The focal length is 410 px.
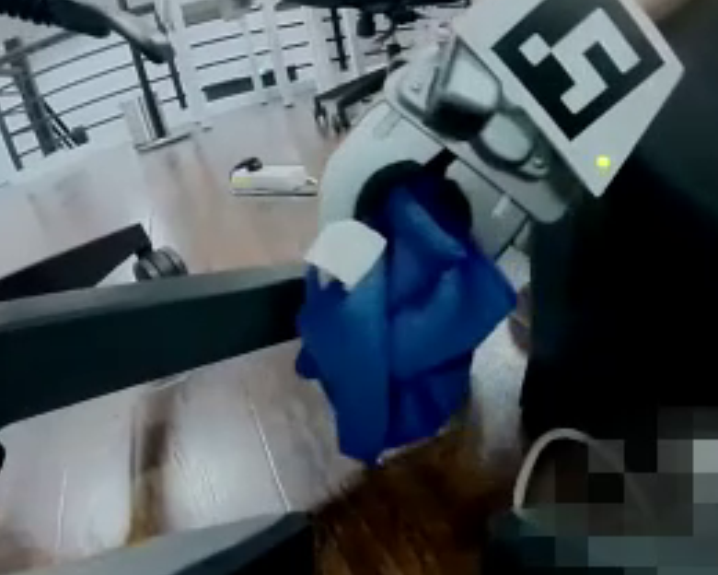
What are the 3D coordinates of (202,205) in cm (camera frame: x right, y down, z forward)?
(-30.3, -15.9, 79.1)

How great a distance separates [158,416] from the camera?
320 millimetres

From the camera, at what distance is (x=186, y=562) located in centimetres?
5.8

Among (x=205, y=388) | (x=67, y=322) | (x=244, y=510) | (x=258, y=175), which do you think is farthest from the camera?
(x=258, y=175)

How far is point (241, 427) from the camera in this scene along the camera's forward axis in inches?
11.40

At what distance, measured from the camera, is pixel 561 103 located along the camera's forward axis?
145mm

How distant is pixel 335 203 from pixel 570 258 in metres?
0.136

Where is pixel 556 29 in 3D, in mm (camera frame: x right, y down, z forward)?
(71, -98, 133)

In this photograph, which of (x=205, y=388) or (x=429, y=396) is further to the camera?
(x=205, y=388)

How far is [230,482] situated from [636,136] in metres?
0.291

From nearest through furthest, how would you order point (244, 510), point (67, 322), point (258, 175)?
point (67, 322)
point (244, 510)
point (258, 175)

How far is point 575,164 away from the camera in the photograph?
154mm

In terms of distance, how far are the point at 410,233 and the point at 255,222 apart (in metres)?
0.527

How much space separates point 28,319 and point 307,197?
0.576 metres

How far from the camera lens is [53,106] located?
8.208ft

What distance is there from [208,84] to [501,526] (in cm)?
291.6

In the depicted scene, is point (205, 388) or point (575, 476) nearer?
point (575, 476)

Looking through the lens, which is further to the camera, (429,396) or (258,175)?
(258,175)

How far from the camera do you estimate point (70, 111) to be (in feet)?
8.327

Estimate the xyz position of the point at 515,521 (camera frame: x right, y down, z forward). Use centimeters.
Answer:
(3.4, 5.2, 8.1)

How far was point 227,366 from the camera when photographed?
0.357 meters

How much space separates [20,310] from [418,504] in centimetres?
22.2

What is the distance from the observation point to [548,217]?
190 millimetres
